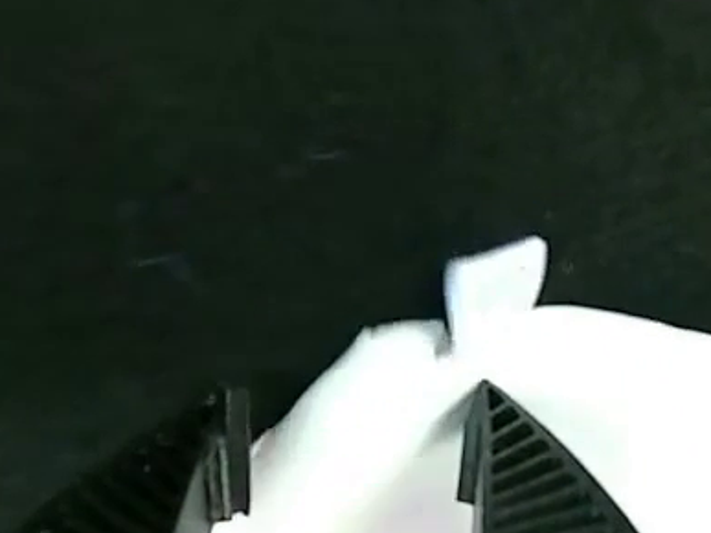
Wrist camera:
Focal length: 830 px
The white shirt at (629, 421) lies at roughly 5.8 inches from the camera.
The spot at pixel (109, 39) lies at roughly 4.3 inches from the camera.
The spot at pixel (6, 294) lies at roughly 5.1 inches from the camera.
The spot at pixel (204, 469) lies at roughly 4.6 inches from the camera.
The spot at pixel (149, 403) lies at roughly 5.6 inches from the camera.
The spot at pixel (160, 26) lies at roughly 4.3 inches from the camera.
